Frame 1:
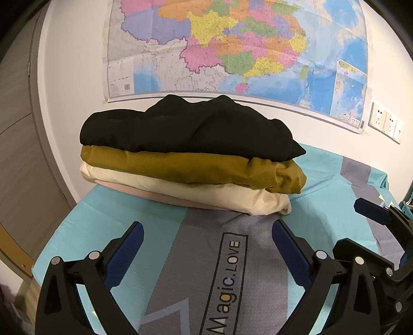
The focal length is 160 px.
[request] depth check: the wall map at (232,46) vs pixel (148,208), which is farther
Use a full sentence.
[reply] Of the pair the wall map at (232,46) and pixel (148,208), the one farther out is the wall map at (232,46).
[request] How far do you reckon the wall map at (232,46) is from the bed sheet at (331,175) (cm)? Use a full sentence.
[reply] The real-world distance between the wall map at (232,46) and the bed sheet at (331,175) is approximately 46.7 cm.
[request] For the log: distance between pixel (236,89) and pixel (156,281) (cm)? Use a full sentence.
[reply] The direct distance between pixel (236,89) and pixel (156,281) works out to 48.1 cm.
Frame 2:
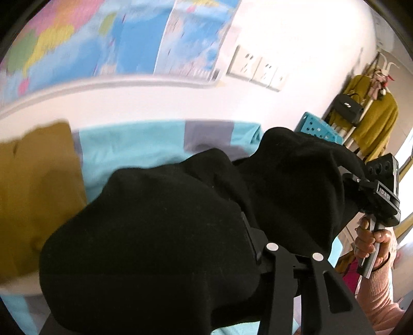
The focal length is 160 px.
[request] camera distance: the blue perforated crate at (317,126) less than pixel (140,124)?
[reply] No.
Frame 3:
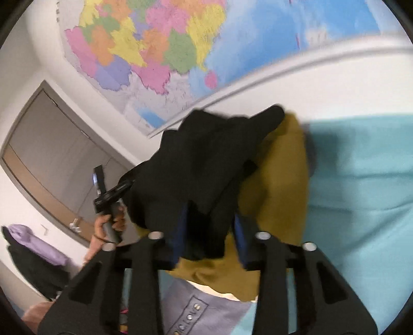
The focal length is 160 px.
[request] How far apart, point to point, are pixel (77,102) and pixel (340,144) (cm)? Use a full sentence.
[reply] A string stretched from pixel (77,102) to pixel (340,144) would measure 138.3 cm.
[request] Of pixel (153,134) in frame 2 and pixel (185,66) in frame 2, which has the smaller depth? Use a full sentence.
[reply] Of pixel (153,134) in frame 2 and pixel (185,66) in frame 2, the one in front from the camera's view is pixel (185,66) in frame 2.
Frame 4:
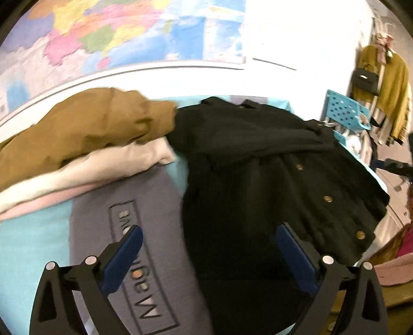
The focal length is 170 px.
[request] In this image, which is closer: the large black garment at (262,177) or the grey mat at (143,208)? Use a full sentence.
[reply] Looking at the large black garment at (262,177) and the grey mat at (143,208), what sits nearer the lens is the grey mat.
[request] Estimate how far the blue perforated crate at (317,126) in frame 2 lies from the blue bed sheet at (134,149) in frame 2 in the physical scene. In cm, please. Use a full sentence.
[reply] The blue bed sheet at (134,149) in frame 2 and the blue perforated crate at (317,126) in frame 2 are 85.6 cm apart.
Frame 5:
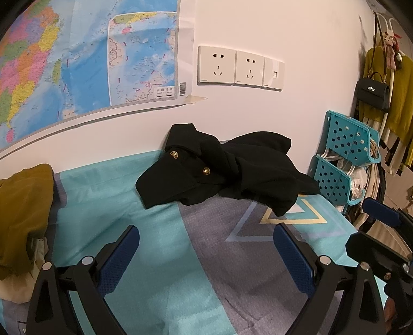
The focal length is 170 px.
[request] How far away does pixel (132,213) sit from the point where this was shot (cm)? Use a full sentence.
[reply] In camera coordinates, pixel (132,213) has a depth of 25.7 cm.
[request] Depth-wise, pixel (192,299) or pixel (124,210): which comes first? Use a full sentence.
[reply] Of pixel (124,210) and pixel (192,299), the one nearer the lens is pixel (192,299).
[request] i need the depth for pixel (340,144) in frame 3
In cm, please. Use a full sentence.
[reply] Pixel (340,144) in frame 3 is at a depth of 17.6 cm.
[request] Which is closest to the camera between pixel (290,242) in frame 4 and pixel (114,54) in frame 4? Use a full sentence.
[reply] Pixel (290,242) in frame 4 and pixel (114,54) in frame 4 differ in depth, and the closer of them is pixel (290,242) in frame 4.
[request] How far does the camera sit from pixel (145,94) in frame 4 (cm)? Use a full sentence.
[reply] From the lens, pixel (145,94) in frame 4 is about 41.9 cm away.
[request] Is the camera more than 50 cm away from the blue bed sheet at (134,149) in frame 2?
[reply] No.
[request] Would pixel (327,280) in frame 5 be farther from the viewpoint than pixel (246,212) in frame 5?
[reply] No.
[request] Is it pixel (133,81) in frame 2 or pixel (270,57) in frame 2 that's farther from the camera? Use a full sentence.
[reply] Of pixel (133,81) in frame 2 and pixel (270,57) in frame 2, the camera is farther from pixel (270,57) in frame 2.
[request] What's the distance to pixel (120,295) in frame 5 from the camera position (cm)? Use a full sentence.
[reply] The distance from the camera to pixel (120,295) in frame 5 is 13.9 cm.
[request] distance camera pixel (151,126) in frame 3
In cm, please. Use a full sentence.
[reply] The distance between the lens and pixel (151,126) in frame 3 is 57.1 cm.
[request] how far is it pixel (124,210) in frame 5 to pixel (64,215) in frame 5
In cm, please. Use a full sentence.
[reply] The distance of pixel (124,210) in frame 5 from pixel (64,215) in frame 5 is about 14.2 cm.
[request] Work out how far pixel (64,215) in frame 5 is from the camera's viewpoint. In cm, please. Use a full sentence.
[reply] Pixel (64,215) in frame 5 sits 23.0 cm from the camera.
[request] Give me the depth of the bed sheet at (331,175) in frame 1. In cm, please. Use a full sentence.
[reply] The distance between the lens and the bed sheet at (331,175) in frame 1 is 37.0 cm.
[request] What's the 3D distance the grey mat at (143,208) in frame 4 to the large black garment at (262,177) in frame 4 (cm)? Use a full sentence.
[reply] distance from the grey mat at (143,208) in frame 4 to the large black garment at (262,177) in frame 4 is roughly 17.8 cm
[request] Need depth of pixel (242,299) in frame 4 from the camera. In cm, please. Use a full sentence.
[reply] Looking through the camera, pixel (242,299) in frame 4 is about 11.4 cm away.
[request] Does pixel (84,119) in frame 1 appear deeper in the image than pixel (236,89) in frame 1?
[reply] Yes.
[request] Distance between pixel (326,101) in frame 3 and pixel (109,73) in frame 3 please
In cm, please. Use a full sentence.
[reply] The distance of pixel (326,101) in frame 3 from pixel (109,73) in frame 3 is about 56.9 cm.
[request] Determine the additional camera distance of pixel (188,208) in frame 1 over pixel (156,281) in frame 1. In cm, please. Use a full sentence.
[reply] How much farther pixel (188,208) in frame 1 is than pixel (156,281) in frame 1 from the camera: 10.9 cm.
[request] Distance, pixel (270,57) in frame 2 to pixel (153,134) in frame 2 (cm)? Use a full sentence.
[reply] Pixel (270,57) in frame 2 and pixel (153,134) in frame 2 are 42.0 cm apart.
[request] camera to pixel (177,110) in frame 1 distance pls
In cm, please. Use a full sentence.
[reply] Along the camera's viewing axis, pixel (177,110) in frame 1 is 37.7 cm out.
